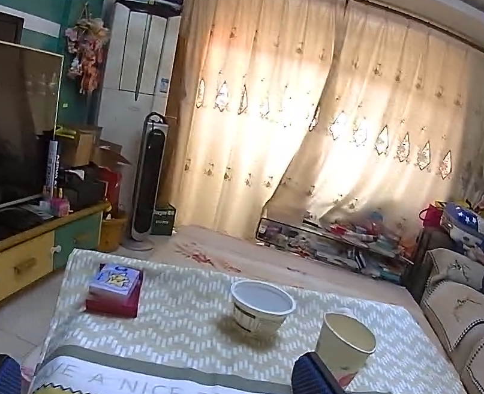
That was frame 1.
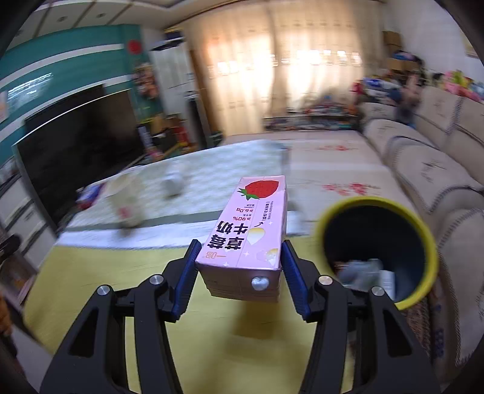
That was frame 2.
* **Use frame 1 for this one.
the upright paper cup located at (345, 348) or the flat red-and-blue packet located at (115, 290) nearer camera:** the upright paper cup
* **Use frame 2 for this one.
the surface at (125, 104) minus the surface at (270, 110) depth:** -3.2 feet
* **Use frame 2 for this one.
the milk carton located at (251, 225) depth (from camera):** 0.4 feet
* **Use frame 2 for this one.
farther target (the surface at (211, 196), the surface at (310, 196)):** the surface at (310, 196)
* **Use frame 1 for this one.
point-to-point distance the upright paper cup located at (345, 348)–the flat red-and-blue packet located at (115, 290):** 1.0 feet
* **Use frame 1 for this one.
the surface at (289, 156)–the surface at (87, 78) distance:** 5.5 feet
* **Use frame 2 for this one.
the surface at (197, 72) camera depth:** 7.6 feet
